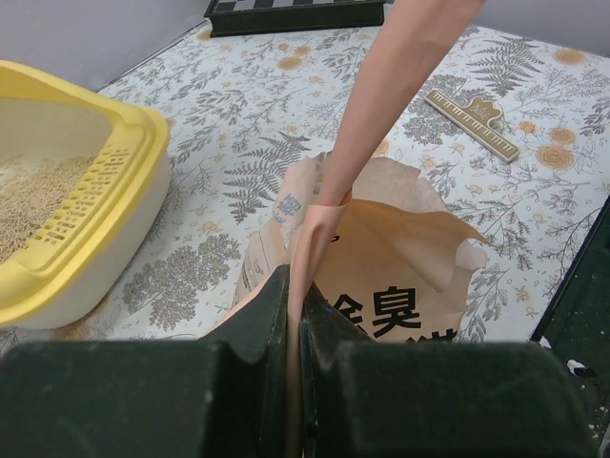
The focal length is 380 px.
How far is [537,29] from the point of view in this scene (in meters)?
0.594

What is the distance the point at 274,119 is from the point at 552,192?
13.87 inches

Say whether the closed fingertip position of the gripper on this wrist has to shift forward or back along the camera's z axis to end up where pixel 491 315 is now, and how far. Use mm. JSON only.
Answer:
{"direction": "forward", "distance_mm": 182}

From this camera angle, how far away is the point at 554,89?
49.5 centimetres

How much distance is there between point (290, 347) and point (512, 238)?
354 millimetres

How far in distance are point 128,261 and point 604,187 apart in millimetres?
517

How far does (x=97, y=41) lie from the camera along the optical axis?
2.050 feet

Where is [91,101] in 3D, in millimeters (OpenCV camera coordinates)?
(-228, -144, 408)

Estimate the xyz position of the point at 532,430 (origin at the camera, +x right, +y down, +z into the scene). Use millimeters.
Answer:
(19, 16, 29)

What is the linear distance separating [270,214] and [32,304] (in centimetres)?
23.7

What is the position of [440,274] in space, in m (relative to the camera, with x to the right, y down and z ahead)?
(0.057, 0.017, 0.150)

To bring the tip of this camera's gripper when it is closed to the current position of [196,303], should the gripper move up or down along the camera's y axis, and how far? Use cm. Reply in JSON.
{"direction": "down", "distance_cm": 5.3}

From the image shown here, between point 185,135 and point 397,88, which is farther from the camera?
point 185,135

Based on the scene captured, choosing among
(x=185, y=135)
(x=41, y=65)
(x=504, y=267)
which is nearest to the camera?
(x=504, y=267)

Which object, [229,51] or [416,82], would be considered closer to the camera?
[416,82]

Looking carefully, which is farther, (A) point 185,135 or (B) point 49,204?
(A) point 185,135

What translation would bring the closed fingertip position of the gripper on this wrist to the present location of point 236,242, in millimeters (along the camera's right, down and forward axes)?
(-65, -7, 260)

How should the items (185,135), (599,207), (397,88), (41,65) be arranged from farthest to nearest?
1. (41,65)
2. (185,135)
3. (599,207)
4. (397,88)

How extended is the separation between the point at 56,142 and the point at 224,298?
34.8 centimetres

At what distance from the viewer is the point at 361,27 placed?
0.647m

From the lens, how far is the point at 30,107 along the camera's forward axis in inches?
17.97

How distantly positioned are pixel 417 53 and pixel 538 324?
12.86 inches

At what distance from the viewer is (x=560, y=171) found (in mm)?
414

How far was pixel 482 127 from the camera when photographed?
1.490 feet

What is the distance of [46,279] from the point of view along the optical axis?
0.993 ft

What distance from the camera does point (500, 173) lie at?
0.423m

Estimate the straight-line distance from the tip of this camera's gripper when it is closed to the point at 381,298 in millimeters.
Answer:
42
